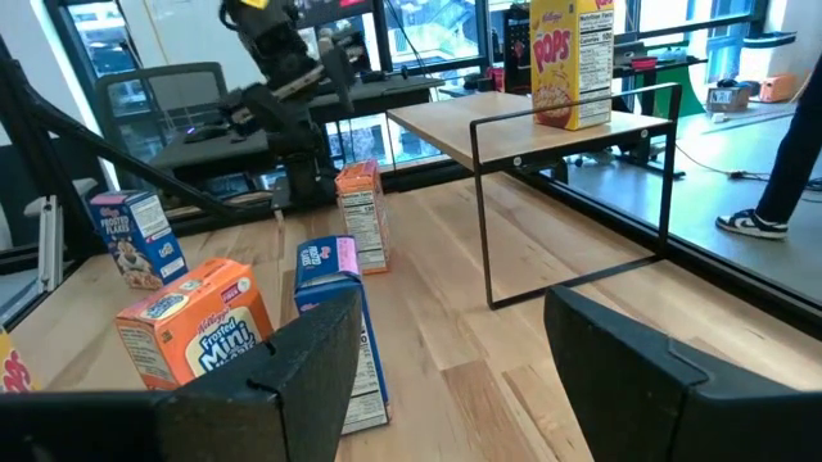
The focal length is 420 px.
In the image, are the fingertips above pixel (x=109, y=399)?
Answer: Yes.
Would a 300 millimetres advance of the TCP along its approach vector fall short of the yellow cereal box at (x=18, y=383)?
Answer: no
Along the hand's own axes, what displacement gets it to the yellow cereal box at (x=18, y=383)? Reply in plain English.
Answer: In the end effector's own frame, reaching the yellow cereal box at (x=18, y=383) takes a move of 0.277 metres left, 0.134 metres down and 0.126 metres forward.
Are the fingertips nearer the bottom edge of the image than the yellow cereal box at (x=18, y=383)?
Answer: No.
